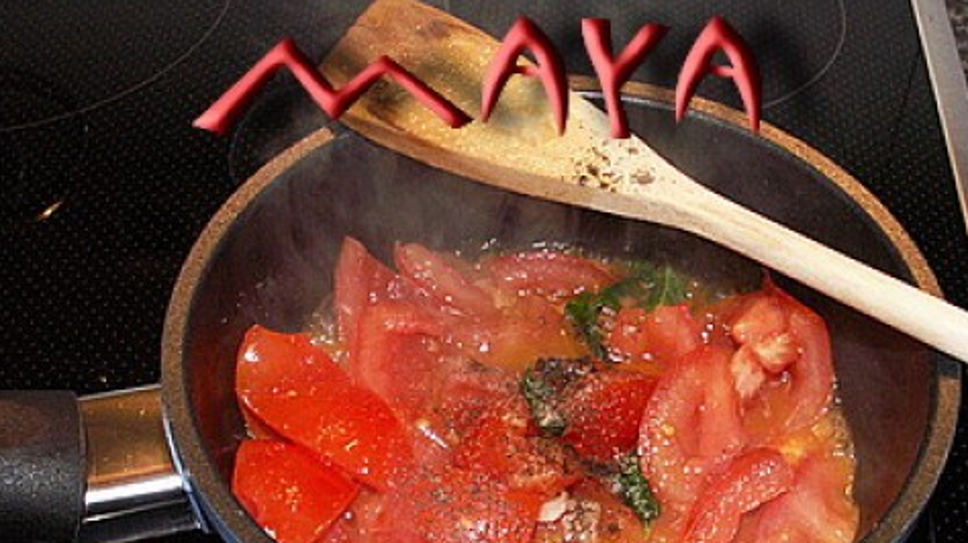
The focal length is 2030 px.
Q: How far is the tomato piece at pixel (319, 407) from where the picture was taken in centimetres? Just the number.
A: 53.5
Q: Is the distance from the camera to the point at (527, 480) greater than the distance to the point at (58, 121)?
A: nope
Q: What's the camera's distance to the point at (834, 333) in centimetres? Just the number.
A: 57.6
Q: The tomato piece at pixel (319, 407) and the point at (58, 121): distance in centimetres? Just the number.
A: 18.0
